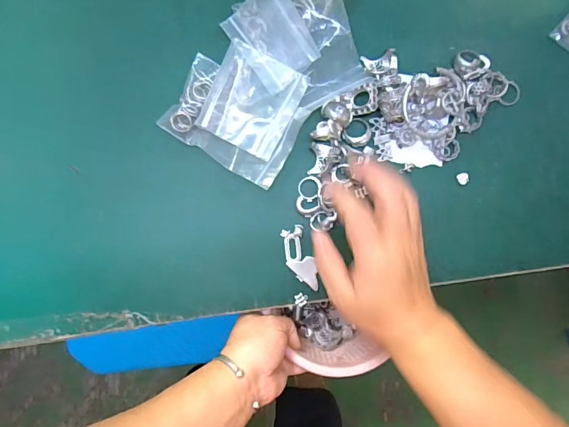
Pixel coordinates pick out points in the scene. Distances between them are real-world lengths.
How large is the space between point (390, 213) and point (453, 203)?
0.111 metres

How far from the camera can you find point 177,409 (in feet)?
0.956

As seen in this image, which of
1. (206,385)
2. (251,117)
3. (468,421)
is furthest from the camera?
(251,117)

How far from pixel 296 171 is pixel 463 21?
8.00 inches

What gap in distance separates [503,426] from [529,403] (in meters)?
0.027

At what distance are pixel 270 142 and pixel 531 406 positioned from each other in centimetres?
26.9

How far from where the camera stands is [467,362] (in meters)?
0.290

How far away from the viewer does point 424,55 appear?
389mm

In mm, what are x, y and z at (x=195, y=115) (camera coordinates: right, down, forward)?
(-79, -86, 364)

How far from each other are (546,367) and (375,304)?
3.235ft

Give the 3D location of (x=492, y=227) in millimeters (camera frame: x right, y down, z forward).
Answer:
(187, 13, 379)

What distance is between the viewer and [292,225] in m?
0.376

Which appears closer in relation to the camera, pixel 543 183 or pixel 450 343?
pixel 450 343

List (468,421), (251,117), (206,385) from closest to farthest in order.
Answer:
(468,421) → (206,385) → (251,117)

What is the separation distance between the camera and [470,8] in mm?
389

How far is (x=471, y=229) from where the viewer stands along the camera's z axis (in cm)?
38.0

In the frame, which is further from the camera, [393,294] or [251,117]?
[251,117]

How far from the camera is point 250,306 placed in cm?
37.4

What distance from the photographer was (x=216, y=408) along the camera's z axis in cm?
30.7

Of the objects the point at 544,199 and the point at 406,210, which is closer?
the point at 406,210

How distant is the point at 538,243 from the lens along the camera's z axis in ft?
1.237

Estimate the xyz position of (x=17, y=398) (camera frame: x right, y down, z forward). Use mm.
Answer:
(-739, 513, 1085)

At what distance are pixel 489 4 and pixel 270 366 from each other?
0.376m
